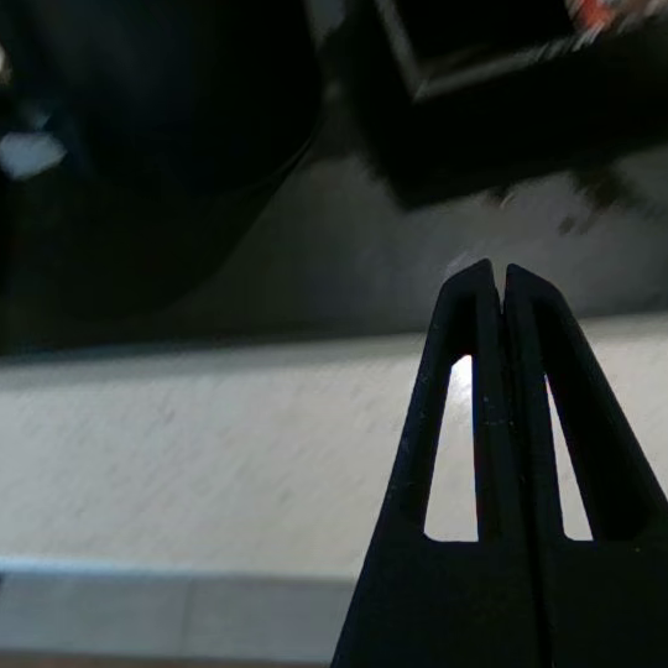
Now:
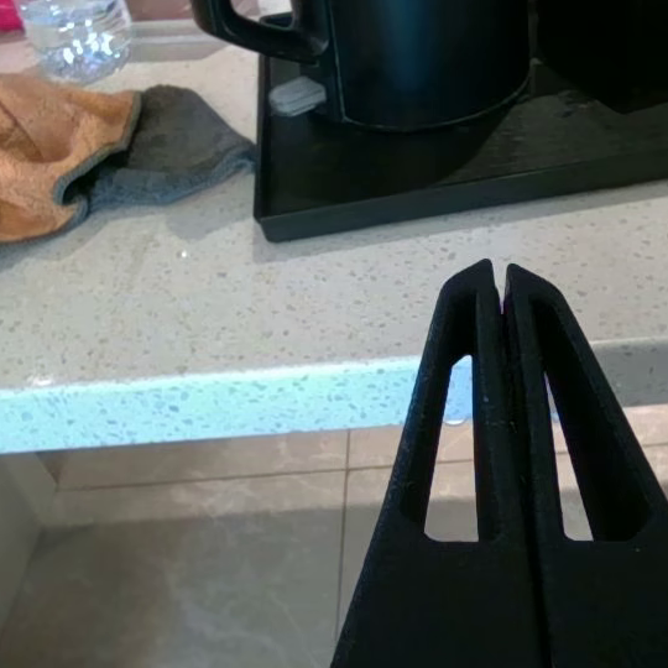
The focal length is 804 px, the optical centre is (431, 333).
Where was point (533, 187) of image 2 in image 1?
[268, 337]
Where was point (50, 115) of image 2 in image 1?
out of view
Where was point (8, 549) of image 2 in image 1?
out of view
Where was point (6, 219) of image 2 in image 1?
out of view
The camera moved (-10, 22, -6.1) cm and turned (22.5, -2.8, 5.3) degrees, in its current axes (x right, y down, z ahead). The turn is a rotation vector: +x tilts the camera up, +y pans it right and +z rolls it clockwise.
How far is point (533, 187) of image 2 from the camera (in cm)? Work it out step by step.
Same point in image 1: (268, 337)
Lens distortion: small
Without the rotation = (268, 337) rotated by (-22.5, 2.8, -5.3) degrees = (313, 684)
Disparity in y = 684 − 187 = 497 px
Pixels from centre = 684 − 333 = 351 px
Depth = (focal length × move down − pixels from centre × move ahead) / disparity = (804 × 22 − 351 × (-6.1)) / 497 = (17688 − (-2141.1)) / 497 = 19829.1 / 497 = 39.9 cm
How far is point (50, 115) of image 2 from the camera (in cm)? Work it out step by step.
Same point in image 1: out of view, so can't triangulate
Depth by eye ≈ 42.5 cm
